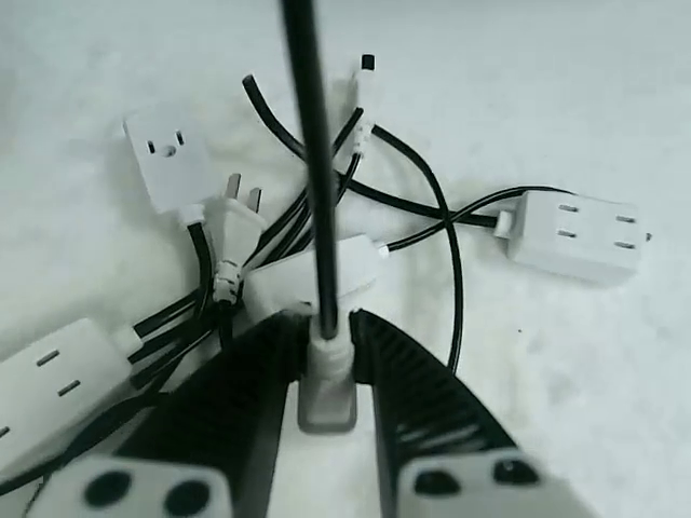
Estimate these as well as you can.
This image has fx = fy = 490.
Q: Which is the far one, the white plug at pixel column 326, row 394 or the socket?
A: socket
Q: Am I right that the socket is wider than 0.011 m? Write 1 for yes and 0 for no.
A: 1
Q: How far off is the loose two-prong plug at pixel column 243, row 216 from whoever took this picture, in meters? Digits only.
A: 0.197
